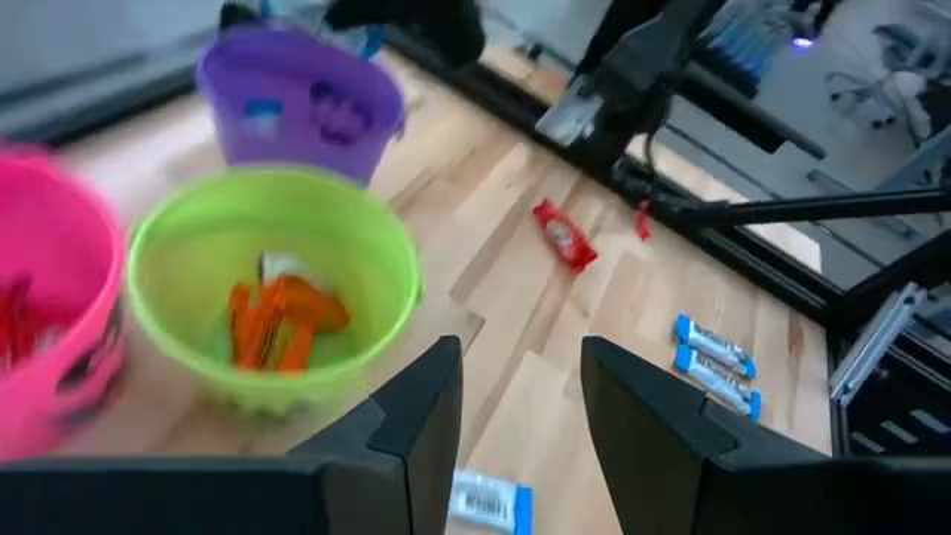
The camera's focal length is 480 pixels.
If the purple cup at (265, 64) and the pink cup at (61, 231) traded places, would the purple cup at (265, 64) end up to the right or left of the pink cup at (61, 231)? left
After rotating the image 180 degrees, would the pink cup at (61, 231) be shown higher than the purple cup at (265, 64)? yes
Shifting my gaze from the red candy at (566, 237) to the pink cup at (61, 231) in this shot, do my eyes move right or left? left
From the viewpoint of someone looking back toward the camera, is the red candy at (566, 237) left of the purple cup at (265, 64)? yes
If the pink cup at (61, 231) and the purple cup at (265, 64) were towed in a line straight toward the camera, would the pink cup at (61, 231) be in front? yes
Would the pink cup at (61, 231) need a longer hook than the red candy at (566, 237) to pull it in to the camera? no
